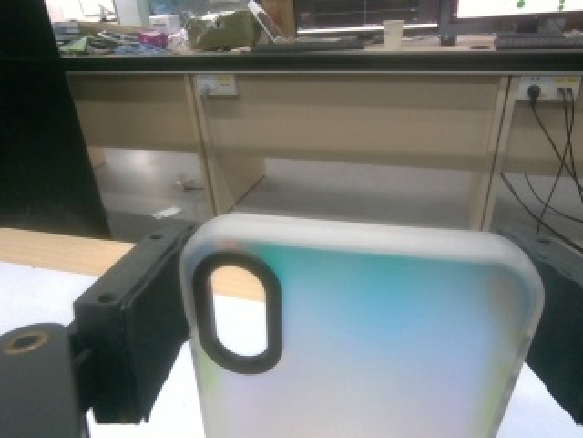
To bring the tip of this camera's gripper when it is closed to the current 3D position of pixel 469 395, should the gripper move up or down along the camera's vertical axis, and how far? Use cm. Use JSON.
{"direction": "down", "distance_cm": 3.1}

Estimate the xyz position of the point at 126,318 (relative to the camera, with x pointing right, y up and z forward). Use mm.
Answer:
(-29, -17, 70)

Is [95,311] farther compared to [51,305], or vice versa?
[51,305]

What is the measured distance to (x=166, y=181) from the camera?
2.37 metres

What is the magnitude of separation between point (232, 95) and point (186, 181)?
0.84 meters

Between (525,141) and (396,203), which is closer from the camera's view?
(525,141)

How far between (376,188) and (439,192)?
332mm

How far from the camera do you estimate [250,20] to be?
1.63 m

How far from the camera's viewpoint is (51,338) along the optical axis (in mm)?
67

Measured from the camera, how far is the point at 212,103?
5.410ft

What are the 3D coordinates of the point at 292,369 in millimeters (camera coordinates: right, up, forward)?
(0, -33, 87)

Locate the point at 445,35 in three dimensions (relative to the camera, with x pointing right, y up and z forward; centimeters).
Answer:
(61.5, 73.1, 155.2)

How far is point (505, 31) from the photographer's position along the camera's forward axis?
1531 mm

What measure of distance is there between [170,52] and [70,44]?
0.49 meters

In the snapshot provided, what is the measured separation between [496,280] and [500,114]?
4.855ft

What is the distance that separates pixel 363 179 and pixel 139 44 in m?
1.30

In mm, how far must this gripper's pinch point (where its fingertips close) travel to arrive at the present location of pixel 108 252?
499

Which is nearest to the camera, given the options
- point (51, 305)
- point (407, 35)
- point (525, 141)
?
point (51, 305)

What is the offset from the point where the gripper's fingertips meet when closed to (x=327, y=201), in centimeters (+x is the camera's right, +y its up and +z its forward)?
(17.0, 9.5, 191.0)

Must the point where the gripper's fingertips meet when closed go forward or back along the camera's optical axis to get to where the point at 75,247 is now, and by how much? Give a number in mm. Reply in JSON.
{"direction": "forward", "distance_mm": 444}

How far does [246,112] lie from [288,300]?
1624 millimetres

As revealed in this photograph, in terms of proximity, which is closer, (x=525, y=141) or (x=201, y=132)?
(x=525, y=141)

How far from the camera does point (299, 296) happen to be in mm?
79

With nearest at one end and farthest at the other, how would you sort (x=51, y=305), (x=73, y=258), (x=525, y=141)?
1. (x=51, y=305)
2. (x=73, y=258)
3. (x=525, y=141)

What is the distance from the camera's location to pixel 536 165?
4.499ft

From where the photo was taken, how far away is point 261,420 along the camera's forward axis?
94 millimetres

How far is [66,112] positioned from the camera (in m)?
1.28
